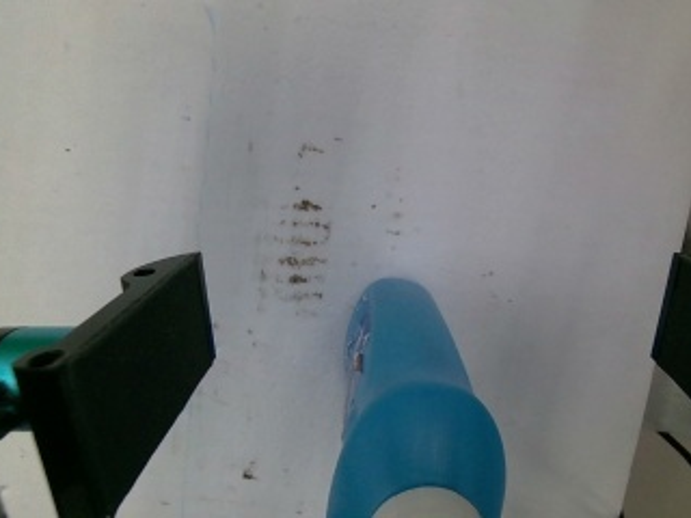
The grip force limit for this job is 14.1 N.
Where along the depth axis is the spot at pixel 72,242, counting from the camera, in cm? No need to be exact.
about 29cm
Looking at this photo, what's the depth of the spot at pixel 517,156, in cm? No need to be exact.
about 28cm
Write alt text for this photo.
A rounded blue object between black gripper jaws, over a pale surface with dark marks.
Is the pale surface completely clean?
No, it has dark marks.
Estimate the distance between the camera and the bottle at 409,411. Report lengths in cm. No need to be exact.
about 13cm
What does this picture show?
It shows a smooth blue object with a pale end, seen between two black gripper fingers against a whitish surface dotted with brown smudges.
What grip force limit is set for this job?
14.1 N
